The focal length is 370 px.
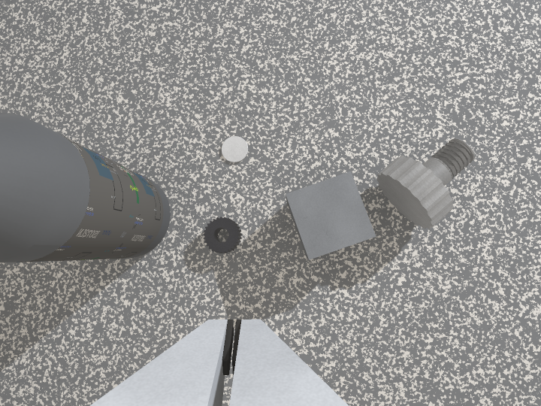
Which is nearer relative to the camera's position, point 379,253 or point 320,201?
point 320,201

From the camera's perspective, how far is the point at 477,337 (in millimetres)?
247

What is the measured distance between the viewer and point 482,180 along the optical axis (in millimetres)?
261

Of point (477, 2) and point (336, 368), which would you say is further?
point (477, 2)

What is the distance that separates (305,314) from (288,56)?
0.194 meters

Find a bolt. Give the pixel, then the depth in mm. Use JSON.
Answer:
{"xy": [421, 184], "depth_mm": 217}

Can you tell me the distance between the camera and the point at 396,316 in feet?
0.827

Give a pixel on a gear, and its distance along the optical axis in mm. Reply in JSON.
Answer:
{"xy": [214, 232], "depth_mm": 256}

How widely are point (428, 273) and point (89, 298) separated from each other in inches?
9.61

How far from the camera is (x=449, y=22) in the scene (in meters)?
0.278

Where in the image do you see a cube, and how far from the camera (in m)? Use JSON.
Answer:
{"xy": [329, 216], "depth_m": 0.222}

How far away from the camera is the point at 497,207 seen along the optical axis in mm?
257

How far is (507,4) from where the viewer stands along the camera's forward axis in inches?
10.90

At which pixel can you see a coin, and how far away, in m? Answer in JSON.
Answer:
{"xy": [234, 149], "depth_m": 0.274}

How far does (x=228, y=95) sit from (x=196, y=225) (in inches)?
4.05

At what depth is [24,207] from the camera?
5.35 inches

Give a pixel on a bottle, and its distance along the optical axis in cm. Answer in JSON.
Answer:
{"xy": [71, 200], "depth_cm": 15.3}

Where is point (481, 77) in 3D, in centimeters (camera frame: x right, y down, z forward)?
(15.6, -9.3, 27.1)

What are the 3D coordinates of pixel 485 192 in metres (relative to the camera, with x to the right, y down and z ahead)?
(0.152, -0.008, 0.259)

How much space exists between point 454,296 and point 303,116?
0.545ft

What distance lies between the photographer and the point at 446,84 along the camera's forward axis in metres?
0.272

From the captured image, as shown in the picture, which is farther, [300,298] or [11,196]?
[300,298]
